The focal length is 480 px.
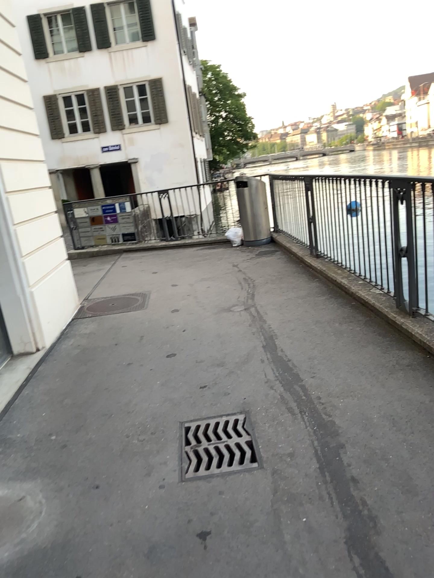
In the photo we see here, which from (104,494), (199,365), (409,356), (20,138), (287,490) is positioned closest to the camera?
(287,490)

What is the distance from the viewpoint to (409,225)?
3.35m

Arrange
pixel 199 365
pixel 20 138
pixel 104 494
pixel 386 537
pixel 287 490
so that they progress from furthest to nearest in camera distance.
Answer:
pixel 20 138 > pixel 199 365 > pixel 104 494 > pixel 287 490 > pixel 386 537

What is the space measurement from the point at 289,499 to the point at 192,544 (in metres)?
0.45

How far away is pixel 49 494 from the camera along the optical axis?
7.54 ft

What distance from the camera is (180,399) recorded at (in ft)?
10.1

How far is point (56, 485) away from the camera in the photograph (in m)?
2.36

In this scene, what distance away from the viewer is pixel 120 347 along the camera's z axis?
411cm

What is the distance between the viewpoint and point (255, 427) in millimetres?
2646

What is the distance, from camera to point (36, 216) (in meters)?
4.68

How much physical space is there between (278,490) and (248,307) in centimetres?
273

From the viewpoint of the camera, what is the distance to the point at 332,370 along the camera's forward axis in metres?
3.15

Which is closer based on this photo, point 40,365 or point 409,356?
point 409,356

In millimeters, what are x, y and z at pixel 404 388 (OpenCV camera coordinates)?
(1078, 584, 2779)

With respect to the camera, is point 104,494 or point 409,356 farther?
point 409,356

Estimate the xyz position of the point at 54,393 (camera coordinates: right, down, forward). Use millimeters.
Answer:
(-1147, 741, 3373)

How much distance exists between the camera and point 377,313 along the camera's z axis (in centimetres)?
401

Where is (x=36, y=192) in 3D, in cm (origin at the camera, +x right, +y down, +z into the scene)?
(-179, -94, 473)

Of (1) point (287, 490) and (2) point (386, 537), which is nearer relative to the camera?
(2) point (386, 537)

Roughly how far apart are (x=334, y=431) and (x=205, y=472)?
696mm

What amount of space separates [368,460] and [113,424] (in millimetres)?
1467

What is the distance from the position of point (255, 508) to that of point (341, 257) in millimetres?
3375

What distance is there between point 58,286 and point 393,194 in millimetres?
3336
